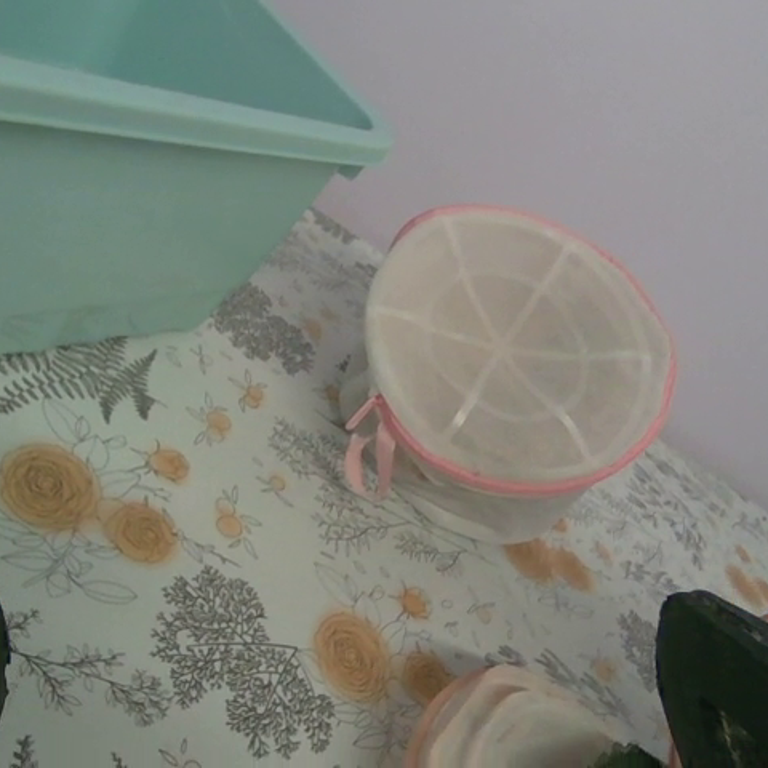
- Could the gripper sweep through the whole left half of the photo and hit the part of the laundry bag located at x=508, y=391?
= no
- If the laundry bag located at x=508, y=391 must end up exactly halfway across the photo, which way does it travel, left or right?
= left
